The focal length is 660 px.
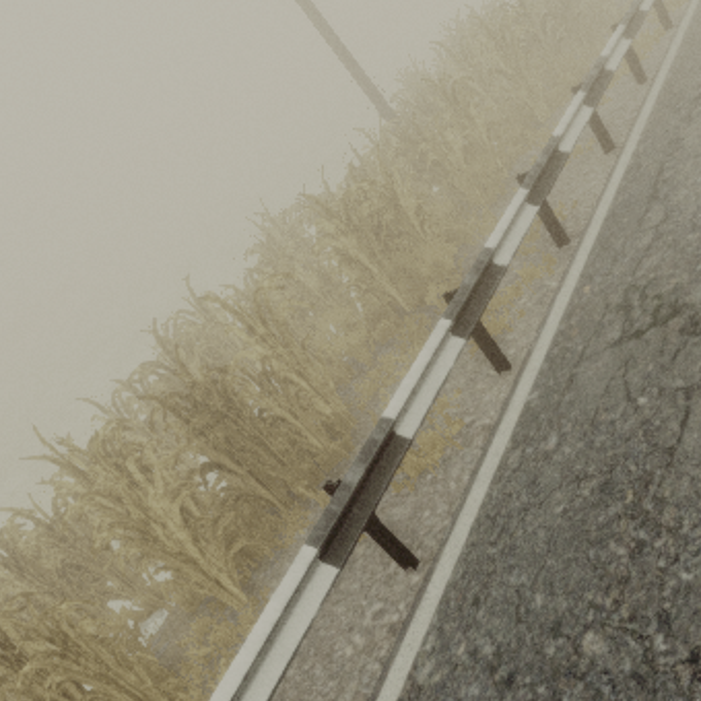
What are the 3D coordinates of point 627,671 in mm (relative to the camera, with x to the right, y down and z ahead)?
(1232, 1416, 2778)

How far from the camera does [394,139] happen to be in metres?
11.5

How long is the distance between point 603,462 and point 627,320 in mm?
1417

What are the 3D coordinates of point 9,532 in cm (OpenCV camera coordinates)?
(-347, 189, 714)

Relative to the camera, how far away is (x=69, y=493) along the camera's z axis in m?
7.22

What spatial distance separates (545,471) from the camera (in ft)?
13.6

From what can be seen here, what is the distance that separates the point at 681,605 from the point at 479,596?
3.97 feet

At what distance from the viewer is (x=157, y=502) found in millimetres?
5699

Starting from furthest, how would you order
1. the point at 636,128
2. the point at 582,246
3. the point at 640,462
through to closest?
1. the point at 636,128
2. the point at 582,246
3. the point at 640,462

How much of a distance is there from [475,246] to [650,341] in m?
4.36

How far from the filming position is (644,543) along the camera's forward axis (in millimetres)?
3212

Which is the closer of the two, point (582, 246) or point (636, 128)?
point (582, 246)

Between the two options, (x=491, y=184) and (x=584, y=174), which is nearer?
(x=584, y=174)

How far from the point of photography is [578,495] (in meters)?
3.78

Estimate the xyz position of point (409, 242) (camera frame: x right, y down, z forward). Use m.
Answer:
(0.80, -1.40, 8.52)

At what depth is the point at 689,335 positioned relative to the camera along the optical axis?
4.17m

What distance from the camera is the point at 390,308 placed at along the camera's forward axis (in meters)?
8.27

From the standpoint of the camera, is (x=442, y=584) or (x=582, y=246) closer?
(x=442, y=584)

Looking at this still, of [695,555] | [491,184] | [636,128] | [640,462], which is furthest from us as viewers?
[491,184]

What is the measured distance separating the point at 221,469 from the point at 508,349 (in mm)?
2812
